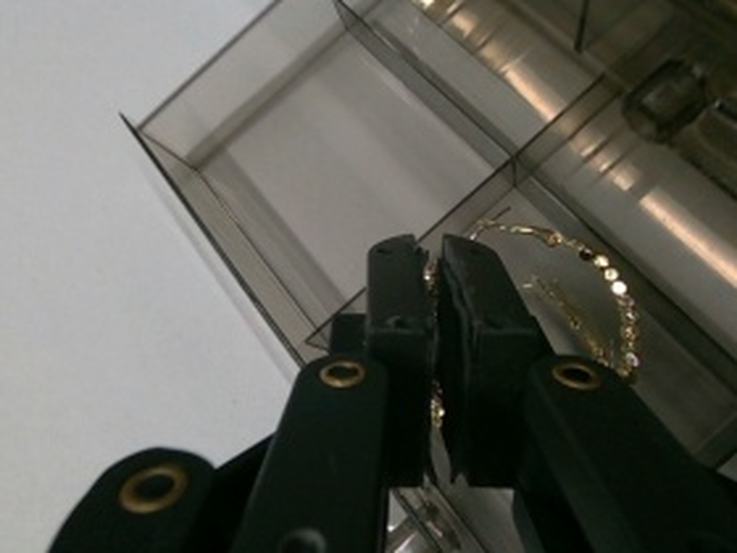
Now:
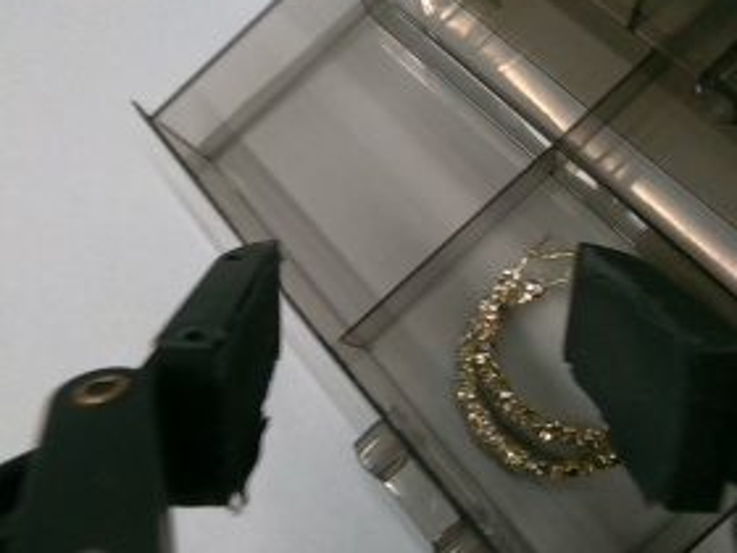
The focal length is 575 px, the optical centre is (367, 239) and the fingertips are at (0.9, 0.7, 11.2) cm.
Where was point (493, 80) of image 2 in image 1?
[463, 96]
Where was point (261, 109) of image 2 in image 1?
[246, 121]
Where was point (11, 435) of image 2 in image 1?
[3, 429]
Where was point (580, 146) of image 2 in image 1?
[541, 160]
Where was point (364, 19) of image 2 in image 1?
[345, 37]
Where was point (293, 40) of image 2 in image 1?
[276, 55]
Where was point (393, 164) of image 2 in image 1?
[367, 175]
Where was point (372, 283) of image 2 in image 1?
[342, 288]
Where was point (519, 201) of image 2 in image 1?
[485, 210]
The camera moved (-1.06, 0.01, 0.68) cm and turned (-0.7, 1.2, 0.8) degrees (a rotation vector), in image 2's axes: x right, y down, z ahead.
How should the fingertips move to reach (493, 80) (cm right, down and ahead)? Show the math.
Same point in image 1: (463, 96)
Lens distortion: small
With the camera's turn undone = (463, 96) rotated by (0.7, -1.2, -0.8) degrees = (449, 88)
Disparity in x = 449 - 493 = -44 px
Pixels from centre = 449 - 367 = 82 px
Depth = (focal length * move right - pixels from centre * move ahead) / disparity = (575 * (-1.06) - 82 * 0.68) / (-44) = (-609.5 - 55.76) / (-44) = -665.26 / (-44) = 15.1 cm
Right of the camera = (x - centre x) * depth / focal length = (493 - 367) * 15.1 / 575 = 3.3 cm
Down from the camera = (y - centre y) * depth / focal length = (80 - 239) * 15.1 / 575 = -4.2 cm
Offset = (right, down, depth) - fingertips = (3.3, -4.2, 15.1) - (0.9, 0.7, 11.2) = (2.4, -4.9, 3.9) cm
Between the fingers? no
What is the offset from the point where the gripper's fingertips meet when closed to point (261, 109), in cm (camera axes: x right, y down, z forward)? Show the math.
Same point in image 1: (246, 121)
Lens distortion: small
With the camera's turn undone = (246, 121) rotated by (0.7, -1.2, -0.8) degrees = (231, 115)
Disparity in x = 231 - 261 = -30 px
Pixels from centre = 231 - 367 = -136 px
Depth = (focal length * move right - pixels from centre * move ahead) / disparity = (575 * (-1.06) - (-136) * 0.68) / (-30) = (-609.5 - (-92.48)) / (-30) = -517.02 / (-30) = 17.2 cm
Right of the camera = (x - centre x) * depth / focal length = (261 - 367) * 17.2 / 575 = -3.2 cm
Down from the camera = (y - centre y) * depth / focal length = (109 - 239) * 17.2 / 575 = -3.9 cm
Offset = (right, down, depth) - fingertips = (-3.2, -3.9, 17.2) - (0.9, 0.7, 11.2) = (-4.1, -4.6, 6.0) cm
Between the fingers? no
